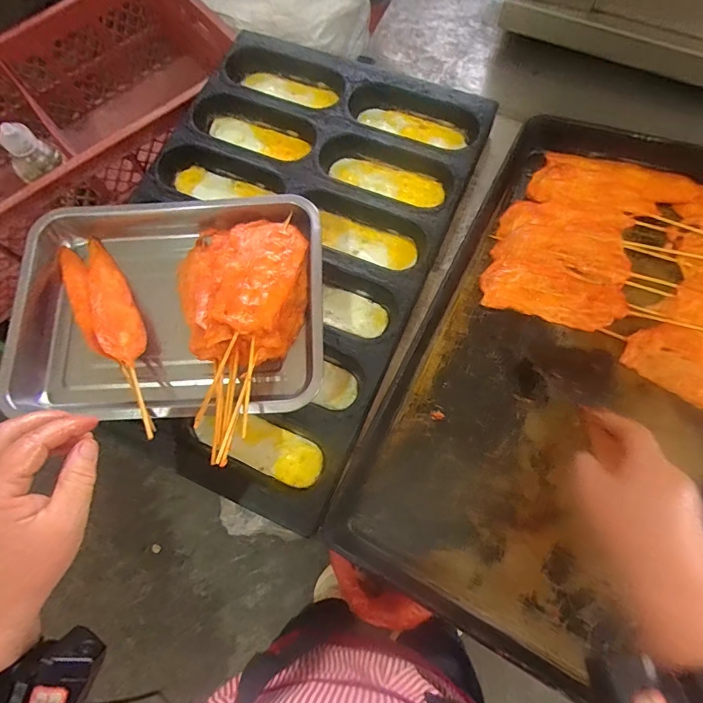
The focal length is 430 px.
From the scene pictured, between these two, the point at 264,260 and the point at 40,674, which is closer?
the point at 40,674

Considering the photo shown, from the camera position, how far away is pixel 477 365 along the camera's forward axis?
521mm

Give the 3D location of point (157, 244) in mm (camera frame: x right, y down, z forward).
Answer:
(-248, -137, 554)

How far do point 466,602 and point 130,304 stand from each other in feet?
1.602

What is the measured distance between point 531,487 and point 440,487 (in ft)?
0.315

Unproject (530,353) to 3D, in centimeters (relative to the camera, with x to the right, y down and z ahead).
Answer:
(21.1, 0.3, 51.4)

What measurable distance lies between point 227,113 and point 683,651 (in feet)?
2.503

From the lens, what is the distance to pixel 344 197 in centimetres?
56.6

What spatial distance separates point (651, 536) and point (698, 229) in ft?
1.356

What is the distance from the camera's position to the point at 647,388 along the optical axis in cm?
47.7

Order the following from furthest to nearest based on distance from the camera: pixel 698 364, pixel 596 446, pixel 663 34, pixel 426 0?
pixel 426 0 → pixel 663 34 → pixel 698 364 → pixel 596 446

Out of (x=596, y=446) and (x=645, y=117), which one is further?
(x=645, y=117)

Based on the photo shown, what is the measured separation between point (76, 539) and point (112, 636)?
1095 mm

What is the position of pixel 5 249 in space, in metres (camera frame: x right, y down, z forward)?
(-0.548, -0.161, 0.689)

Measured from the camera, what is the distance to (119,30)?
0.857 meters

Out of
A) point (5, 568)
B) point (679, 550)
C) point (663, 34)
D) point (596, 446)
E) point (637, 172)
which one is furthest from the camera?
point (663, 34)

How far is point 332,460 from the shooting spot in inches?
18.47

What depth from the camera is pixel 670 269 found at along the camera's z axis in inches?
20.53

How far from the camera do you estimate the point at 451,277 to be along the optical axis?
531 mm

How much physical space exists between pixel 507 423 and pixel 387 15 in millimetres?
737

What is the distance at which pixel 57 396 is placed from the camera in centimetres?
51.0

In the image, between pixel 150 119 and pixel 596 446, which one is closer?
pixel 596 446

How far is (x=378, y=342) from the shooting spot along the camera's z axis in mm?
499
